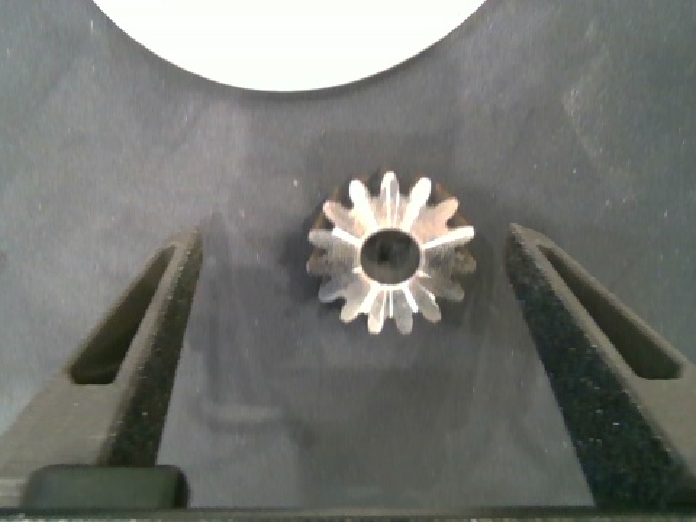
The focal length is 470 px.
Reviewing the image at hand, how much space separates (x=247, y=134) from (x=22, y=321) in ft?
0.35

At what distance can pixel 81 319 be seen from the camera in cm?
15.6

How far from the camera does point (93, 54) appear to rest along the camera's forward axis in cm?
13.0

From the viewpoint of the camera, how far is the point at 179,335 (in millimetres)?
103

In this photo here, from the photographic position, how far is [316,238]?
0.12 m

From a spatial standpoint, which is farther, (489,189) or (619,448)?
(489,189)

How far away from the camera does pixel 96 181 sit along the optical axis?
0.14m

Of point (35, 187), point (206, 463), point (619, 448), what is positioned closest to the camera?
point (619, 448)

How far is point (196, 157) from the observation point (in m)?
0.14

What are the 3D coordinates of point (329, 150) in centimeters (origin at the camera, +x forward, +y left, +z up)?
(13.6, 0.5, 3.2)

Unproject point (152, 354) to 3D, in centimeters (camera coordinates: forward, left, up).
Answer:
(8.3, 3.6, -1.7)

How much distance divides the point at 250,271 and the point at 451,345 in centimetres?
6.8

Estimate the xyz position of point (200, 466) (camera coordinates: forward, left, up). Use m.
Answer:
(0.172, 0.055, -0.077)

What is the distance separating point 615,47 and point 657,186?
3.9cm

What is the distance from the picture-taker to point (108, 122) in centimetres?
13.6

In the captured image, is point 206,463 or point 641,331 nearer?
point 641,331

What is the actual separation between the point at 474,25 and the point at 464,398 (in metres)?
0.11

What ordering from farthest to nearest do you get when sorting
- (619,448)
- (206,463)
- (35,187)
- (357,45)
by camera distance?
(206,463) → (35,187) → (357,45) → (619,448)

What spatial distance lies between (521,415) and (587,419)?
0.244ft

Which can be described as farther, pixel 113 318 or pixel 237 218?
pixel 237 218

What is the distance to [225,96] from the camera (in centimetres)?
13.2

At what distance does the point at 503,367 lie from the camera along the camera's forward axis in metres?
0.15

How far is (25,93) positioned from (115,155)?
0.03 m
